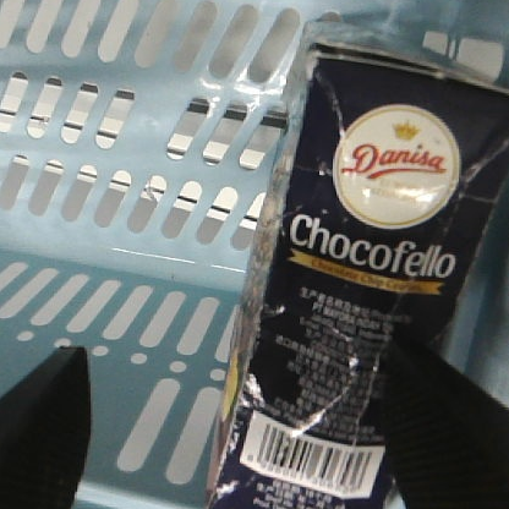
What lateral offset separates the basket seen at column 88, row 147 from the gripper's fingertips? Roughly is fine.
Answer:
It's 7 cm left.
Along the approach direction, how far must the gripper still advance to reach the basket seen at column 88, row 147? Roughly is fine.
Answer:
19 cm more.
